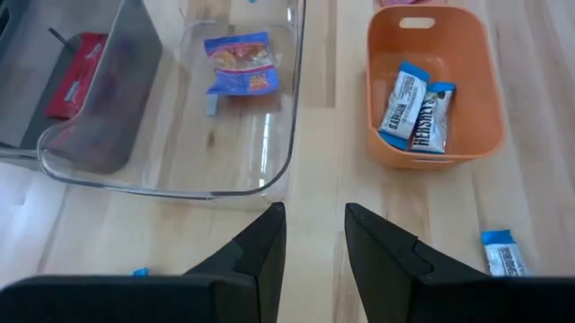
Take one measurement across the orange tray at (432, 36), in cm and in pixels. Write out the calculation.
True size ≈ 11.5 cm
Opposite edges: (368, 88), (497, 86)
Size in the image = √((497 − 368)² + (88 − 86)²) = 129 px
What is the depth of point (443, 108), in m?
0.283
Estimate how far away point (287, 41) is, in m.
0.341
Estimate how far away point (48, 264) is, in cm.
26.6
